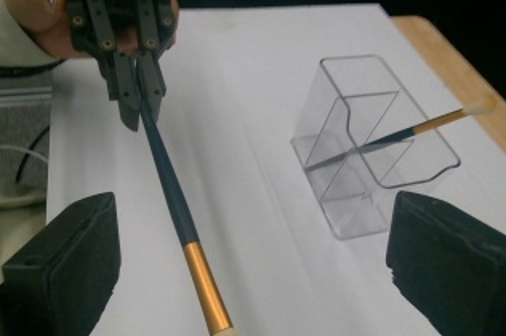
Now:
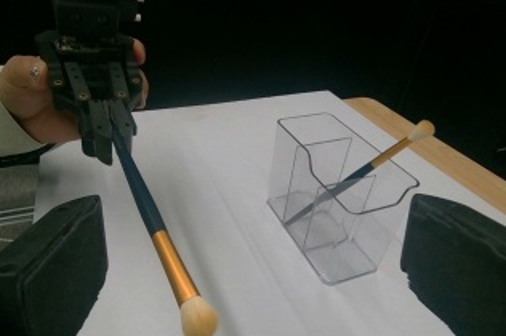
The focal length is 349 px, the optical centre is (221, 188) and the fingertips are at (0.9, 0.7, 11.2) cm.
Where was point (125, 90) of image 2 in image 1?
[155, 37]
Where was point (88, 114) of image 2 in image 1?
[113, 68]
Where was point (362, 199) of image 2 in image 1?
[393, 158]
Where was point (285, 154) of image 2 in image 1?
[322, 99]
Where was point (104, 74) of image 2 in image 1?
[130, 0]
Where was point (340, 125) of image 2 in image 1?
[387, 74]
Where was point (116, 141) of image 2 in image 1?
[143, 114]
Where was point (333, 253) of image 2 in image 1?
[350, 208]
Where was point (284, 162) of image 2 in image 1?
[318, 108]
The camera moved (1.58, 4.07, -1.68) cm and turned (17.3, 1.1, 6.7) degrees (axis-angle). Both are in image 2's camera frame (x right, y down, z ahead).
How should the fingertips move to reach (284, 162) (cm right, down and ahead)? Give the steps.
Match in image 1: (318, 108)
Lens distortion: small
With the camera's turn undone = (318, 108) rotated by (-17.3, -1.1, -6.7) degrees = (305, 205)
Disparity in y = 205 - 162 = 43 px
Pixels from centre = 205 - 188 = 17 px
Depth = (focal length * move down - pixels from centre * move ahead) / disparity = (349 * 4.07 - 17 * (-1.68)) / 43 = (1420.43 - (-28.56)) / 43 = 1448.99 / 43 = 33.7 cm
Right of the camera = (x - centre x) * depth / focal length = (284 - 221) * 33.7 / 349 = 6.1 cm
Down from the camera = (y - centre y) * depth / focal length = (162 - 188) * 33.7 / 349 = -2.5 cm
Offset = (right, down, depth) - fingertips = (6.1, -2.5, 33.7) - (0.9, 0.7, 11.2) = (5.2, -3.2, 22.5) cm
Is that point where the fingertips would close? no
